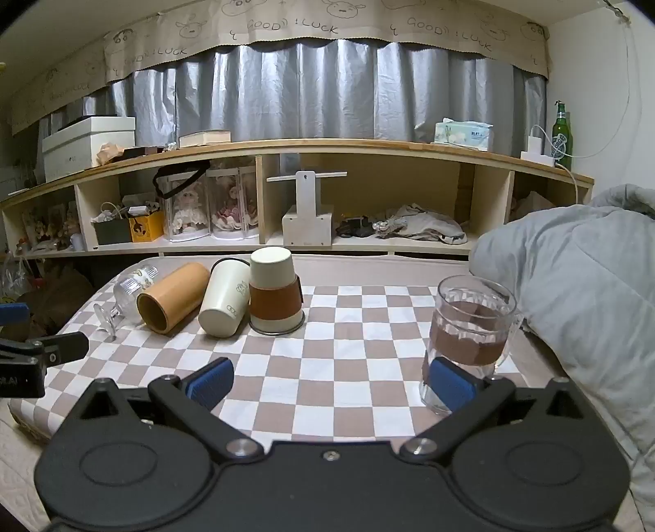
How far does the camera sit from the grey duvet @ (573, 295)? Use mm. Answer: 408 mm
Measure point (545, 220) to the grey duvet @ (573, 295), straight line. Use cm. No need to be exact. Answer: 24 cm
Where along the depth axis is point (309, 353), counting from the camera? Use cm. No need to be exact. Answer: 38 cm
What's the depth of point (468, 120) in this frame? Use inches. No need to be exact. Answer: 37 in
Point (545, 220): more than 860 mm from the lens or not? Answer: no
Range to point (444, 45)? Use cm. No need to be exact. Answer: 79 cm
